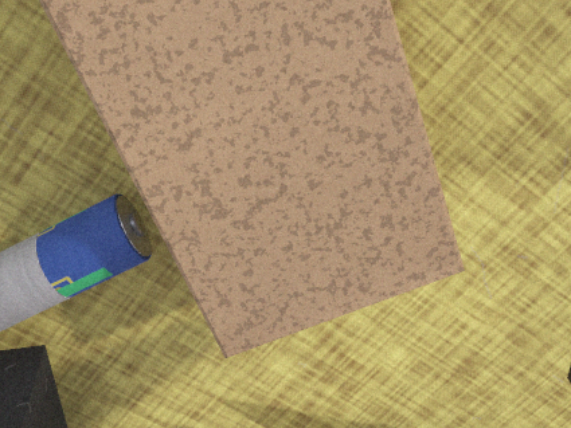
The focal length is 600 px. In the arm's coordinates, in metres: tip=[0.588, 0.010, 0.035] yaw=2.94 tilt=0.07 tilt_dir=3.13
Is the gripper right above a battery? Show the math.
Battery: at (23, 281)
Spot straight below the gripper: (220, 290)
Gap right in the image ≈ -0.036 m
Gap up in the image ≈ -0.004 m
Image right, in the arm's axes = (cos(yaw), sin(yaw)) = (cos(2.94), sin(2.94)) = (-0.980, 0.200)
Image up, in the arm's axes = (-sin(yaw), cos(yaw)) = (-0.200, -0.980)
Move = gap right · image right + gap up · image up = -0.036 · (-0.980, 0.200) + (-0.004) · (-0.200, -0.980) = (0.036, -0.003) m
Goal = tip + move = (0.588, 0.010) + (0.036, -0.003) = (0.624, 0.007) m
Length of the move = √(0.036² + (-0.003)²) = 0.036 m
Lined up (within 0.02 m)? 0.036 ≥ 0.02, so no
